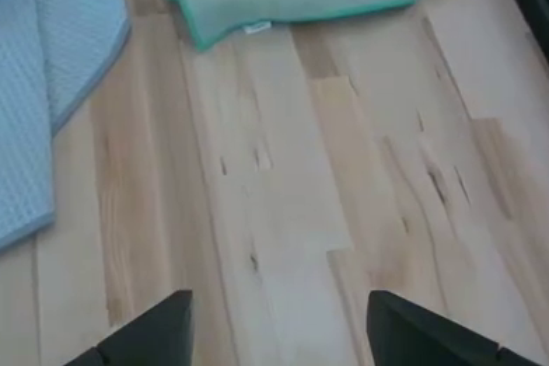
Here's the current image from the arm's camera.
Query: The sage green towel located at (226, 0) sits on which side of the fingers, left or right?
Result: left
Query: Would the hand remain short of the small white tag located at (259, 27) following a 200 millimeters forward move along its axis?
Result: yep
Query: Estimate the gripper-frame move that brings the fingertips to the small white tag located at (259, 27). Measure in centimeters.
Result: 0.7 centimeters to the right, 8.1 centimeters up, 33.5 centimeters forward
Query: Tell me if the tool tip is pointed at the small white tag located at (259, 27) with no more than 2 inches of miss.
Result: nope
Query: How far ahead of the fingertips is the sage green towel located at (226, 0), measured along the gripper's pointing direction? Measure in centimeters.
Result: 32.6 centimeters
